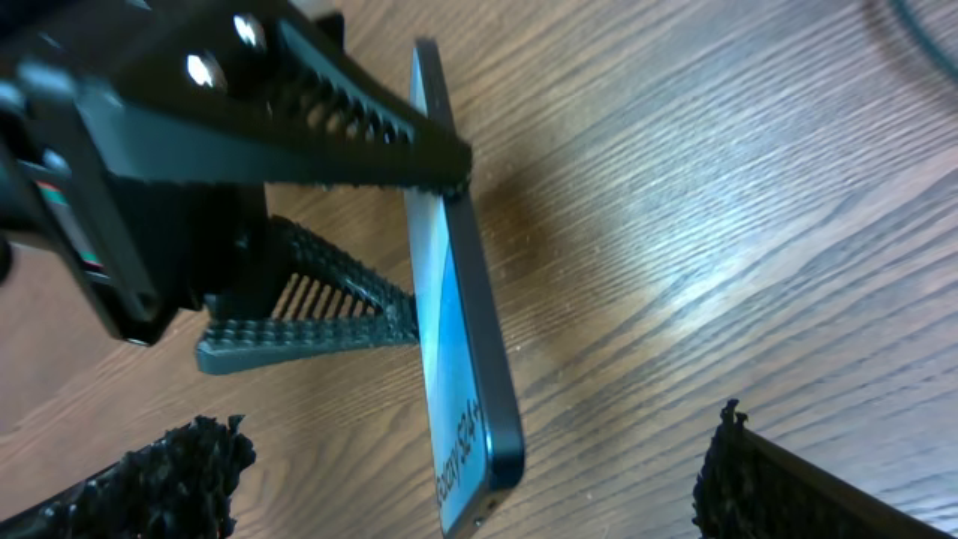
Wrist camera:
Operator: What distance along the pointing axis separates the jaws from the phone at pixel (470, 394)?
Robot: about 1.4 centimeters
